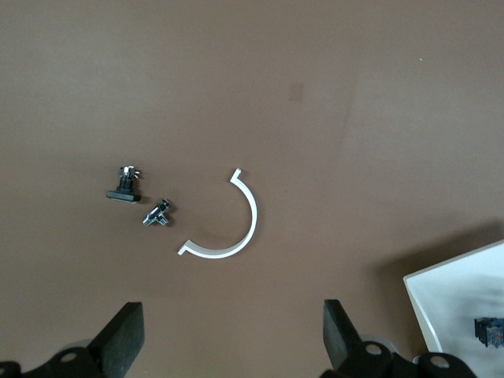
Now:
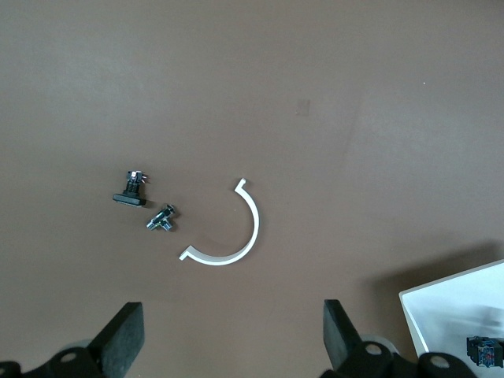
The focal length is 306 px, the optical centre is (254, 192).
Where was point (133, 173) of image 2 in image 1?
[125, 169]
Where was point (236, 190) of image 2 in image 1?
[232, 180]
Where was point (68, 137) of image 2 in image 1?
[57, 135]
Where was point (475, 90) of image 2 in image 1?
[474, 64]
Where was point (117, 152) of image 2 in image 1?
[108, 148]
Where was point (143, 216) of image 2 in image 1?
[139, 212]
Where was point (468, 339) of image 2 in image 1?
[476, 320]
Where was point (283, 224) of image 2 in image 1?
[281, 213]
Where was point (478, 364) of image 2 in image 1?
[487, 345]
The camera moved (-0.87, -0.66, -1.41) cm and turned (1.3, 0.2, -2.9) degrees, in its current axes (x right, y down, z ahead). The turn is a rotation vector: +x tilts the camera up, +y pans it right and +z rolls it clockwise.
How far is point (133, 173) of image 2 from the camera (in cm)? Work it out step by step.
Same point in image 1: (125, 169)
Lens distortion: small
Without the rotation = (125, 169) rotated by (-1.3, -0.2, 2.9) degrees = (125, 169)
Parallax in x = 125 - 133 = -8 px, too small to triangulate
Estimated depth ≈ 55.9 cm
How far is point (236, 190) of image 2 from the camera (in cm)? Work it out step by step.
Same point in image 1: (232, 180)
Lens distortion: small
Without the rotation = (232, 180) rotated by (-1.3, -0.2, 2.9) degrees = (231, 186)
Parallax in x = 231 - 236 = -5 px, too small to triangulate
Estimated depth ≈ 55.9 cm
